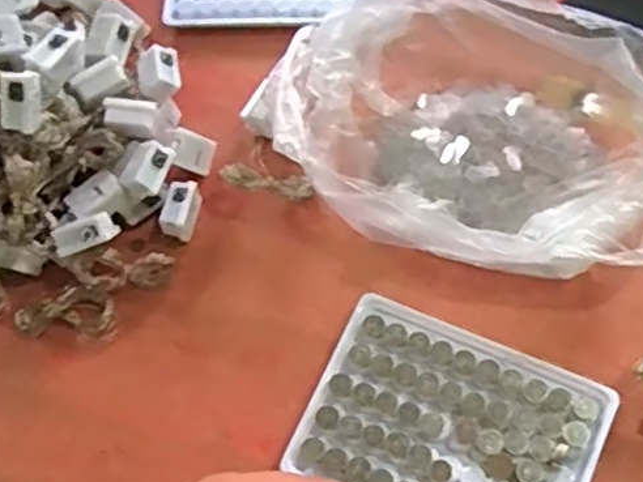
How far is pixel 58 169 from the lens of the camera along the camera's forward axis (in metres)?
0.413

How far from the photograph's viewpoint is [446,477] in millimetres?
339

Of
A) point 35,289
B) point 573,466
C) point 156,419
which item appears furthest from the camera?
point 35,289

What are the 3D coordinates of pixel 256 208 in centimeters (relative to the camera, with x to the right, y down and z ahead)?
(-3.4, -1.7, 43.0)

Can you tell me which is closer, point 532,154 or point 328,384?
point 328,384

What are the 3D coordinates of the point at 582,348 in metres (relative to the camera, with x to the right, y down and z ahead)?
(0.127, 0.052, 0.375)

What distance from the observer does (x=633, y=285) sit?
1.268ft

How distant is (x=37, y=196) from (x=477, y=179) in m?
0.222

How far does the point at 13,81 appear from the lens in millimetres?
376

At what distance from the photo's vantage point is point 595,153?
0.412 meters

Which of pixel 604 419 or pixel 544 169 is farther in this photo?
pixel 544 169

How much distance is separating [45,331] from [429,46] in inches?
9.85

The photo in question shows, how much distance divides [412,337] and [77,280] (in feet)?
0.575

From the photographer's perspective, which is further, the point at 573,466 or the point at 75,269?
the point at 75,269

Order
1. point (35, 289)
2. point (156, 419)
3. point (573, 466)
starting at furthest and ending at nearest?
point (35, 289) > point (156, 419) > point (573, 466)

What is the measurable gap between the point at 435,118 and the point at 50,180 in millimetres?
201

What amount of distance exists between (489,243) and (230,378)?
142mm

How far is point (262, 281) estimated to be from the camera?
1.352 ft

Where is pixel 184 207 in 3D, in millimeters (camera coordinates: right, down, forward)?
(-69, -17, 417)

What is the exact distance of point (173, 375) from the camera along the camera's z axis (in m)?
0.395

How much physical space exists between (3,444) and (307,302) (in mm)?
161

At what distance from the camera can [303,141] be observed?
38.3 cm

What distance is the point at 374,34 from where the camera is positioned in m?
0.417
